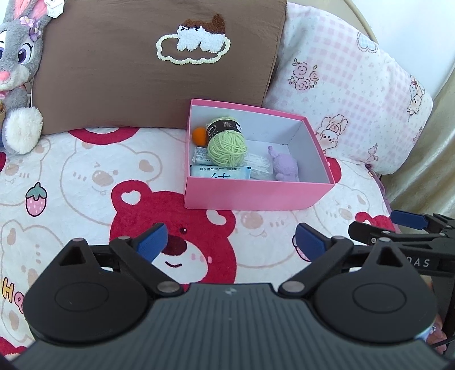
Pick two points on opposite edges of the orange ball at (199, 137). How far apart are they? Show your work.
True size ≈ 4.6 cm
Edge pixels: (199, 126), (199, 146)
Apparent size = 146 − 126 = 20 px
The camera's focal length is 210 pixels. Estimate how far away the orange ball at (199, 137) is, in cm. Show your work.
Depth = focal length × true size / apparent size = 210 × 4.6 / 20 = 48.3 cm
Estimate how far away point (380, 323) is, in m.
0.04
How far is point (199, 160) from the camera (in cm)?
44.9
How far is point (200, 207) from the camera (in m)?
0.40
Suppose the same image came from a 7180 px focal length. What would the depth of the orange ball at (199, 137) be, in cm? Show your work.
Depth = focal length × true size / apparent size = 7180 × 4.6 / 20 = 1651.4 cm
